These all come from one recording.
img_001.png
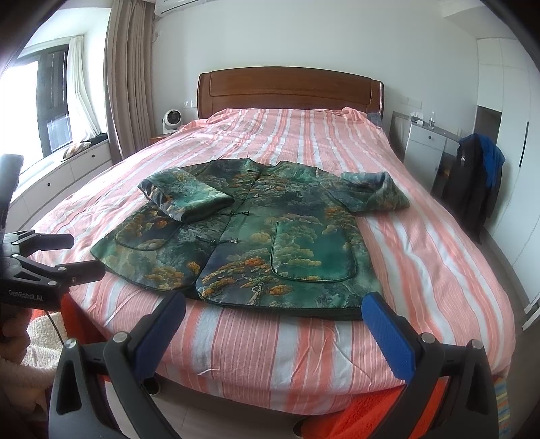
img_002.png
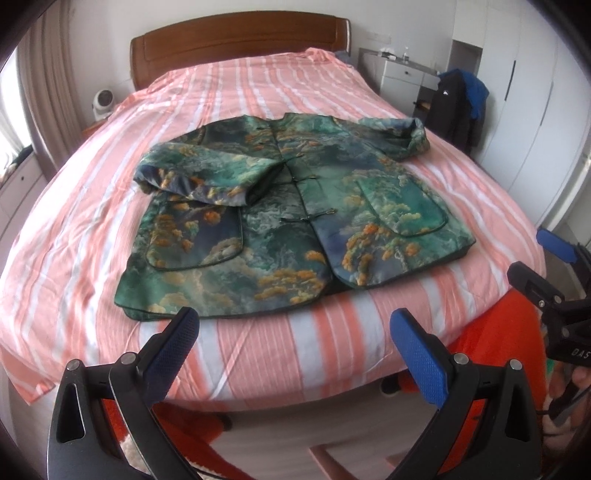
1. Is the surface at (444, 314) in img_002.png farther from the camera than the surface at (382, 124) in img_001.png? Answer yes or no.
no
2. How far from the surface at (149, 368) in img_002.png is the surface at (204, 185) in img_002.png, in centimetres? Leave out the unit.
30
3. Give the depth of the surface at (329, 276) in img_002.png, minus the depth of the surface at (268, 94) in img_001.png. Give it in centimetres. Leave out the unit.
-140
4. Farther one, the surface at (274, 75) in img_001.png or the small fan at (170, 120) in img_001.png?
small fan at (170, 120) in img_001.png
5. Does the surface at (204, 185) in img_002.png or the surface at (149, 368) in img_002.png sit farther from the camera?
surface at (204, 185) in img_002.png
